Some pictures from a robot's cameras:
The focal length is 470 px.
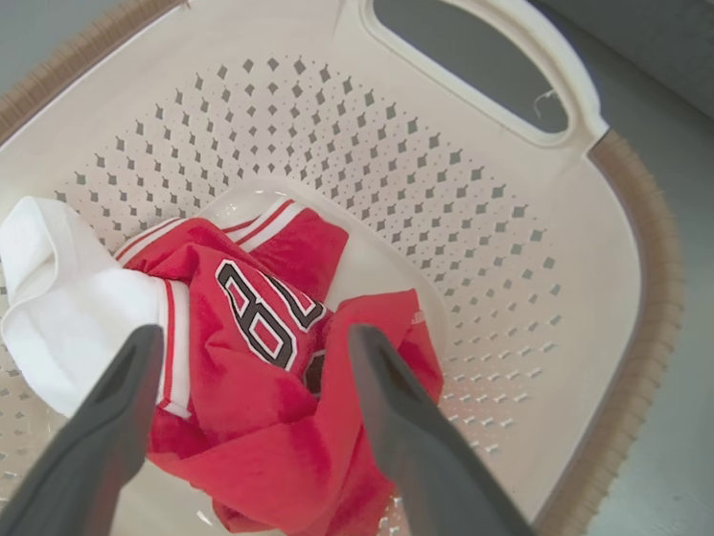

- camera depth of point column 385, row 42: 19.5 centimeters
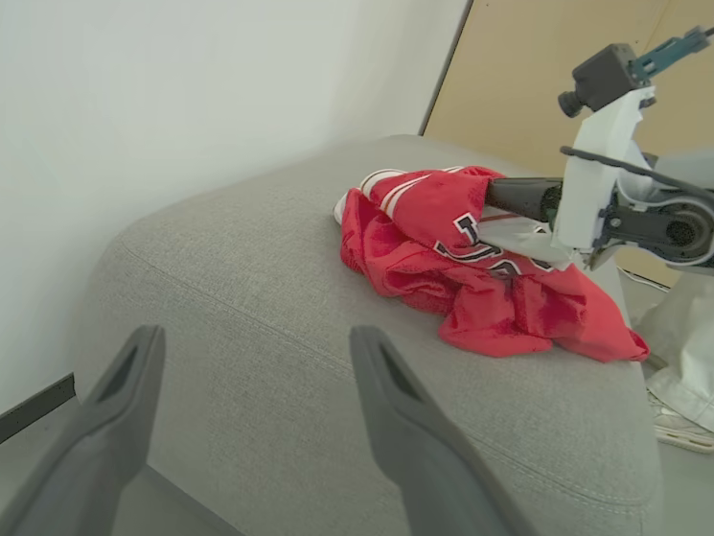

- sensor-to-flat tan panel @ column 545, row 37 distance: 132.7 centimeters
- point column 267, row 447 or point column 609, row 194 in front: point column 609, row 194
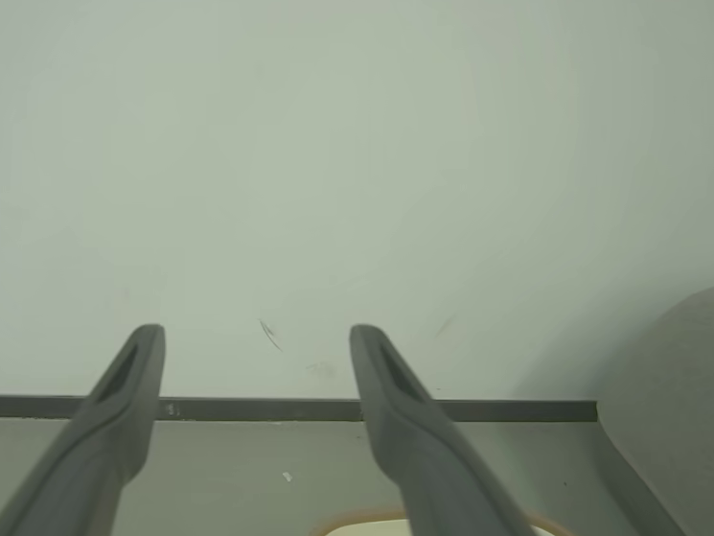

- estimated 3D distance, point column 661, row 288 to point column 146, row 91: 74.6 centimeters
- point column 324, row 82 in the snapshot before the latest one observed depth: 90.5 centimeters
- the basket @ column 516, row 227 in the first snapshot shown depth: 21.3 centimeters
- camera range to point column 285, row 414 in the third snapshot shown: 74.5 centimeters
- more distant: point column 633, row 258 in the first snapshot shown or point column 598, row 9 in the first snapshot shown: point column 598, row 9 in the first snapshot shown
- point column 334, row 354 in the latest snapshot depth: 71.0 centimeters
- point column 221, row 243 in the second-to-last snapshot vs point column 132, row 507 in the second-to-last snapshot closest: point column 221, row 243 in the second-to-last snapshot
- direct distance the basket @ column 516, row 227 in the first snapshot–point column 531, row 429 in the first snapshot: 8.2 centimeters
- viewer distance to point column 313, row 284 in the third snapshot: 64.5 centimeters
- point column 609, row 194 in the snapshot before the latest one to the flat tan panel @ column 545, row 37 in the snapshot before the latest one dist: 119.5 centimeters
